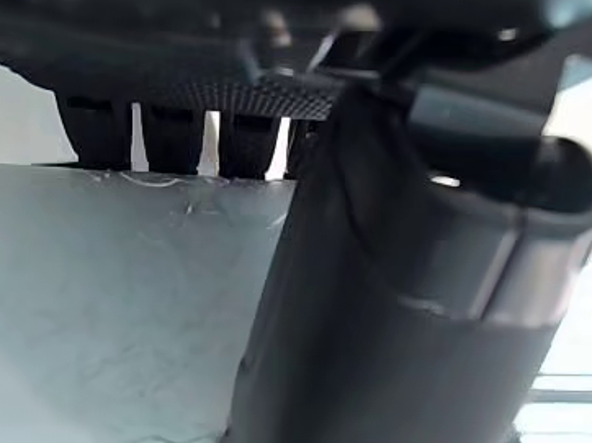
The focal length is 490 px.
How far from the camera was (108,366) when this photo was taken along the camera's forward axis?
90 millimetres

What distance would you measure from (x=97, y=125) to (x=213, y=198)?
0.032 m

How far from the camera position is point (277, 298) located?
6.4cm

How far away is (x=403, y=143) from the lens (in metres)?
0.050

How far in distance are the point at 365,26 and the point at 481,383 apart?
0.039m

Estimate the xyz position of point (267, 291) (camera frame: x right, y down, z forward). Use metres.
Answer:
(-0.004, 0.010, 0.070)

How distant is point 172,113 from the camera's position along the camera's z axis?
107 mm

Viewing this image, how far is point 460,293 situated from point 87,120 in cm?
9.1

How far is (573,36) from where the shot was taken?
0.056 meters

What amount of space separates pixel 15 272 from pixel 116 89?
4.1 centimetres

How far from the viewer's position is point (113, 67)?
64 millimetres

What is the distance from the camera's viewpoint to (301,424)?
2.25 inches

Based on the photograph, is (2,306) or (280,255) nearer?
(280,255)

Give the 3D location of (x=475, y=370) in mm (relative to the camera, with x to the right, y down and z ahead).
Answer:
(18, 15, 51)

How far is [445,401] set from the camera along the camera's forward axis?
0.170ft

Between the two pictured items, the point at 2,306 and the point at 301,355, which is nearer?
the point at 301,355

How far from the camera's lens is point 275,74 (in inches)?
2.56

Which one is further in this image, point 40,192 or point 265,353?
point 40,192

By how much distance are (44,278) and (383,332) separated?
0.069 metres

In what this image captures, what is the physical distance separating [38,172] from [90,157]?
0.019 meters

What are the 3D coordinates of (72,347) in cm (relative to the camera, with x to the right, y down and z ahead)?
(-4.2, 2.3, 9.0)
